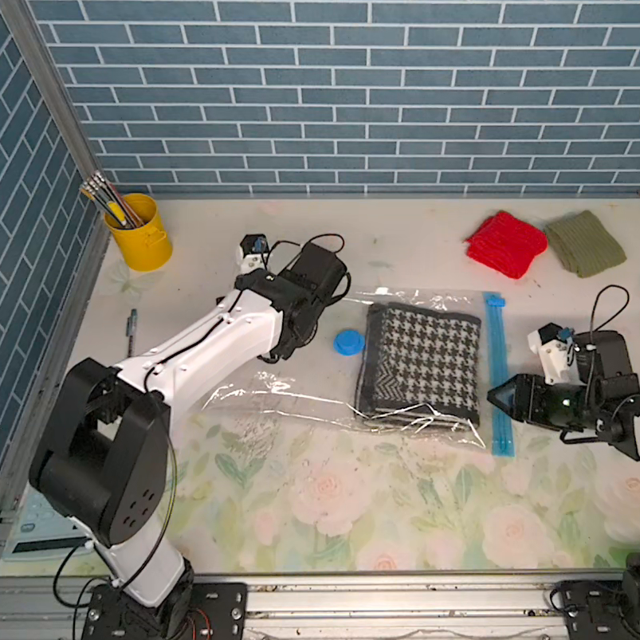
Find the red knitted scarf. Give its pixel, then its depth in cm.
(507, 244), 110.1 cm
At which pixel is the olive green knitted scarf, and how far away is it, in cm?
(581, 241), 110.1 cm
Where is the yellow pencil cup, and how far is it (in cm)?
(147, 248), 107.0 cm
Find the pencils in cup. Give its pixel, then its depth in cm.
(100, 188), 101.8 cm
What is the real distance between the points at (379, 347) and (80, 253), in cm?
65.5
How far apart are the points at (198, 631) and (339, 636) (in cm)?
17.6
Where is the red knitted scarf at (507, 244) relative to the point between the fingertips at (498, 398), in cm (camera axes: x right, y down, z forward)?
6.1, -23.9, 19.4
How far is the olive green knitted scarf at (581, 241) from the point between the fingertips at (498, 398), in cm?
37.2
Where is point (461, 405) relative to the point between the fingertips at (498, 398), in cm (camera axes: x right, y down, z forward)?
-5.9, 0.7, -1.4
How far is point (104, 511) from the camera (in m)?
0.459
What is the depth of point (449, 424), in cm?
89.0
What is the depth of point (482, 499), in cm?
85.2
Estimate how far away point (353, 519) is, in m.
0.829
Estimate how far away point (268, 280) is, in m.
0.653
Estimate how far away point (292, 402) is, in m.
0.943
